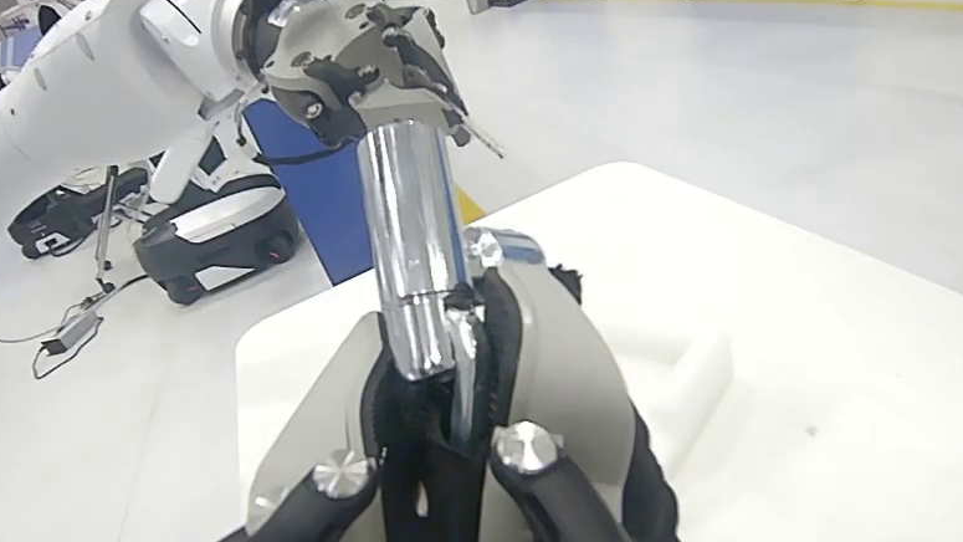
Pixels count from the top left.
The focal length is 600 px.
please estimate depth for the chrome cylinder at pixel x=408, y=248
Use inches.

It's 4.4 inches away.

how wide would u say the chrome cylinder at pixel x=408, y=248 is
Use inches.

It's about 0.7 inches across.

